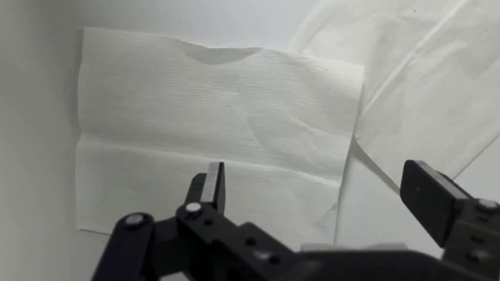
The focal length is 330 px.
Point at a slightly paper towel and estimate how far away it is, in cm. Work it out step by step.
Location: (187, 105)
Edges: (80, 128), (346, 155)
Apparent span = sqrt((346 - 80)^2 + (155 - 128)^2) = 267 px
Actual span: about 19.7 cm
Depth = focal length * actual span / apparent span = 330 * 19.7 / 267 = 24.3 cm
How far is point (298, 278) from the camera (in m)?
0.07
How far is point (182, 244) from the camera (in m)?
0.11
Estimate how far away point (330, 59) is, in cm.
22.5
